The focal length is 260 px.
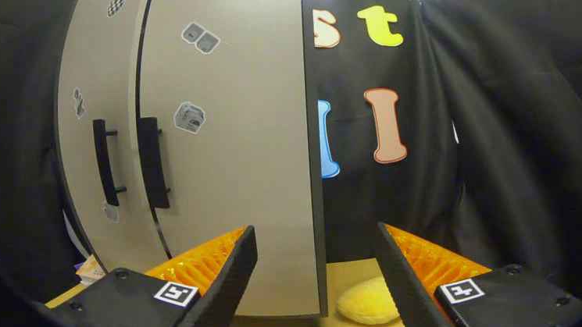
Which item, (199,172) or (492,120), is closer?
(199,172)

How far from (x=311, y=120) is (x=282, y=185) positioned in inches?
4.34

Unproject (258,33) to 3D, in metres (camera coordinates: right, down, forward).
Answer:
(-0.049, -0.199, 0.295)

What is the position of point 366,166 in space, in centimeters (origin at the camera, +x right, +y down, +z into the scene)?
(26.5, 1.7, 84.8)

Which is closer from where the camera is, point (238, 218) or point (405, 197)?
point (238, 218)

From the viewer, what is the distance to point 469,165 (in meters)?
0.784

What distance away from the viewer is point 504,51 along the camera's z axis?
0.521 m

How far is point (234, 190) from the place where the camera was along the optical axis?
0.347 m

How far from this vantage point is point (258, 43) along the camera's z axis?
0.298 m

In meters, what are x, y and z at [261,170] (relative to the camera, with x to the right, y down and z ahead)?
(-0.041, 0.012, 0.342)

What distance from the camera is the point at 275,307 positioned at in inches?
16.46

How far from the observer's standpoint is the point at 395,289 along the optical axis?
0.339 feet

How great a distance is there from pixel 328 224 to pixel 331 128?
39.1 centimetres

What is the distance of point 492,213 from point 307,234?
720 millimetres

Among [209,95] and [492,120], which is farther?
[492,120]

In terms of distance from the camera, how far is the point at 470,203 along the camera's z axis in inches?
31.27

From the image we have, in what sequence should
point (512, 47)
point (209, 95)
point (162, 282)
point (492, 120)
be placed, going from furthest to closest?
1. point (492, 120)
2. point (512, 47)
3. point (209, 95)
4. point (162, 282)

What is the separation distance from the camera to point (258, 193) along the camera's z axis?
1.147 feet

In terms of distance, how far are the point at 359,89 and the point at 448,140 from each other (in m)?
0.440

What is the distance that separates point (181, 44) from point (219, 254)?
0.324 m

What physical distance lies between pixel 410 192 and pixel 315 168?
718 mm

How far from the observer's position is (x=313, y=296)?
413 mm

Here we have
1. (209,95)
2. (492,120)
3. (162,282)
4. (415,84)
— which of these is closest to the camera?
(162,282)
